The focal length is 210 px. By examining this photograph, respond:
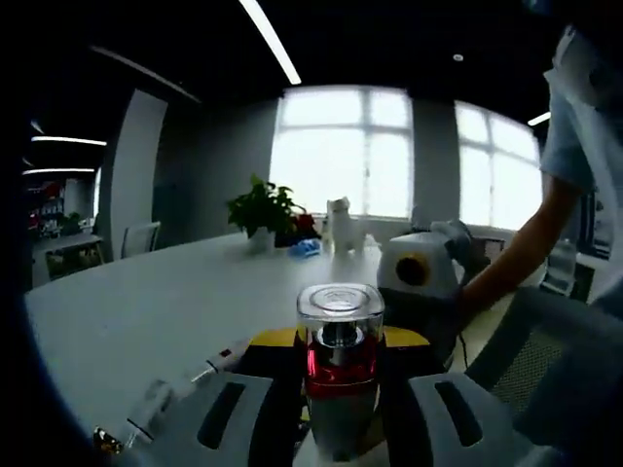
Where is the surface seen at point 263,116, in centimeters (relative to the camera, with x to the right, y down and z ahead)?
(-87.7, -156.0, 217.1)

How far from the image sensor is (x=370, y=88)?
2.045 m

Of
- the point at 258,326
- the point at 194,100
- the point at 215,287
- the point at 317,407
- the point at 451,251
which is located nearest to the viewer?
the point at 317,407

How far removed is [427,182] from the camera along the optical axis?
211.6 centimetres

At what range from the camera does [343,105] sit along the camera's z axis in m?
2.148

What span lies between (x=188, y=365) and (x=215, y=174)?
8.728 feet

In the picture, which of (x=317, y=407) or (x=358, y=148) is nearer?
(x=317, y=407)

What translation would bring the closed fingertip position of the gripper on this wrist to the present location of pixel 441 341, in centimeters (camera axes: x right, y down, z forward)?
(9.3, 3.4, 1.4)

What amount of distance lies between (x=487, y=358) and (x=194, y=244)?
1.328 metres

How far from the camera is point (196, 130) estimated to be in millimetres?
2208

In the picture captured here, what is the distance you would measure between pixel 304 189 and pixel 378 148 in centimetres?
99.3

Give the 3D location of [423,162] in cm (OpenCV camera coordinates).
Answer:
(104.8, -87.6, 208.8)

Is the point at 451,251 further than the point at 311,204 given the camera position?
No

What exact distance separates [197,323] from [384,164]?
7.648ft

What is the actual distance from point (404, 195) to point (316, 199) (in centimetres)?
101.8

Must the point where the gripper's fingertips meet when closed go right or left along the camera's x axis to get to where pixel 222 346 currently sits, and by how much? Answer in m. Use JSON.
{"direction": "left", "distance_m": 0.173}

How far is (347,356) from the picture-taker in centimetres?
8.3

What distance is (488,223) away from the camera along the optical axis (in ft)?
6.813

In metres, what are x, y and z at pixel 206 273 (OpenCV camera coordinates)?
(-0.419, 0.115, 0.590)

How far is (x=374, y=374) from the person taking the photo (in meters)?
0.081

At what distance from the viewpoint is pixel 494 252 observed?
6.514 feet

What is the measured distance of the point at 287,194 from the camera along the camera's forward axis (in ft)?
3.376

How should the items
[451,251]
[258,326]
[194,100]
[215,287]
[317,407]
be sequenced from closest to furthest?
[317,407] < [451,251] < [258,326] < [215,287] < [194,100]

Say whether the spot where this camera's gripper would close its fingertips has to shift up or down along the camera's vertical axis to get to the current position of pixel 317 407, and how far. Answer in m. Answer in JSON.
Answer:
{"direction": "down", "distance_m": 0.037}

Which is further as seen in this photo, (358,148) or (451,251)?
(358,148)

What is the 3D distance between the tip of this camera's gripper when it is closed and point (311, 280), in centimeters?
50.2

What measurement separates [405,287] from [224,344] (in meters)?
0.290
